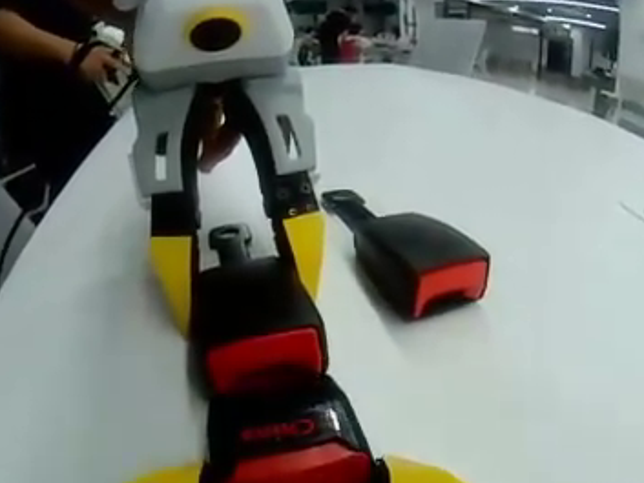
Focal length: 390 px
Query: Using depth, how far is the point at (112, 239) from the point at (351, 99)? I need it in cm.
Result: 60.9
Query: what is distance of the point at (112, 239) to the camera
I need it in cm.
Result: 29.4
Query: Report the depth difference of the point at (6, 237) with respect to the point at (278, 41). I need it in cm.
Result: 10.8
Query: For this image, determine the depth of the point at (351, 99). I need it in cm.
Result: 76.9
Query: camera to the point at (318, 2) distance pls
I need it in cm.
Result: 496.4
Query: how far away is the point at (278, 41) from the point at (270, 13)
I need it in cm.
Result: 1.5
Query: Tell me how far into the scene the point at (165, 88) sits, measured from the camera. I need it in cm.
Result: 17.8
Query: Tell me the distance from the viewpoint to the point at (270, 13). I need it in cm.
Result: 15.0
